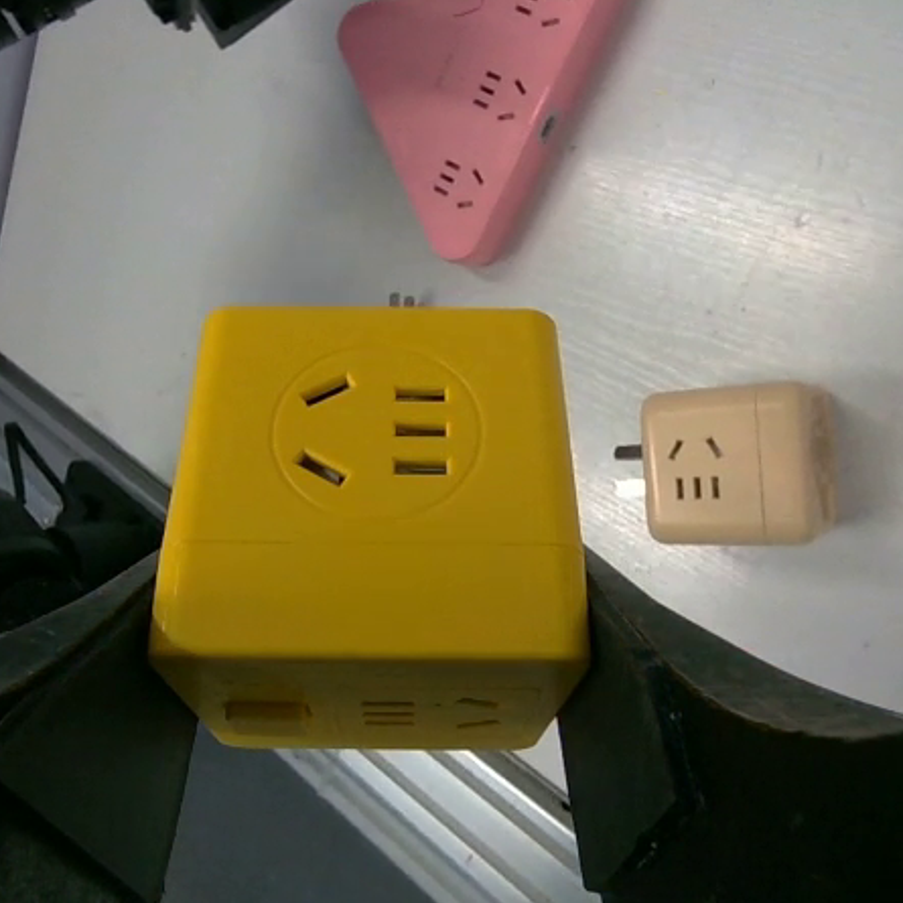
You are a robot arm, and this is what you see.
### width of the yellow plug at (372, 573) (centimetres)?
approximately 5.7 cm

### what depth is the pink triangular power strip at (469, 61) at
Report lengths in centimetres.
approximately 35.9 cm

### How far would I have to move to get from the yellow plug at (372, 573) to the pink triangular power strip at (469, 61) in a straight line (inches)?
approximately 12.6 in

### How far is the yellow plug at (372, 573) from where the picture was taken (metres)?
approximately 0.106 m

